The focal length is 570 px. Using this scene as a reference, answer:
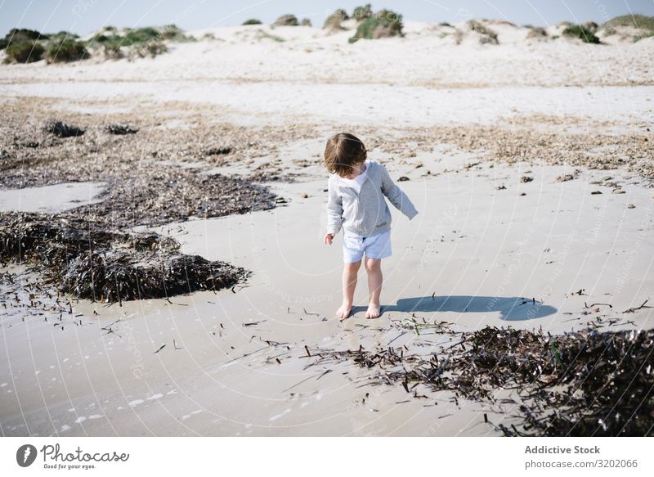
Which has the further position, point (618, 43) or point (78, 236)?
point (618, 43)

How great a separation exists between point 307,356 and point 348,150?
1316 millimetres

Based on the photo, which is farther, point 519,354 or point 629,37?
point 629,37

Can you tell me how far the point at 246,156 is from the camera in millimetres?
9328

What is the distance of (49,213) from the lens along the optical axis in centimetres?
680

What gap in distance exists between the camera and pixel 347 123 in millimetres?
10992

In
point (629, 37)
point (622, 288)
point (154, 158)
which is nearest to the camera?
point (622, 288)

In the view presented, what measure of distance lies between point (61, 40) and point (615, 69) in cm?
1945

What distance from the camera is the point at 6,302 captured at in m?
4.48

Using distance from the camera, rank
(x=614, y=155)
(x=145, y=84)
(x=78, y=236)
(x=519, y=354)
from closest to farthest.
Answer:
(x=519, y=354), (x=78, y=236), (x=614, y=155), (x=145, y=84)

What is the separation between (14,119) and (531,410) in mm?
14484

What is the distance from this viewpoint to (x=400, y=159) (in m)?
8.26

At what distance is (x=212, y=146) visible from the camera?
32.5 ft

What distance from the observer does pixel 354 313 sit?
156 inches

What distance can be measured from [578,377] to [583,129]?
7418 millimetres

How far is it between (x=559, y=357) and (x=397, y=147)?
641 centimetres

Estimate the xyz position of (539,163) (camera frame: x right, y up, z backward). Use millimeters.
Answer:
(2710, 961, -7340)

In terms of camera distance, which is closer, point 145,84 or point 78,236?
point 78,236

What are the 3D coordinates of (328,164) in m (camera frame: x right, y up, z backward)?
(0.01, 0.48, -3.74)

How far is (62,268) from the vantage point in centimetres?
495

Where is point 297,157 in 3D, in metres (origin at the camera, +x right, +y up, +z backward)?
(-0.47, 1.27, -9.02)

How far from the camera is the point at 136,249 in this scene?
212 inches

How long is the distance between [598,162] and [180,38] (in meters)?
15.9
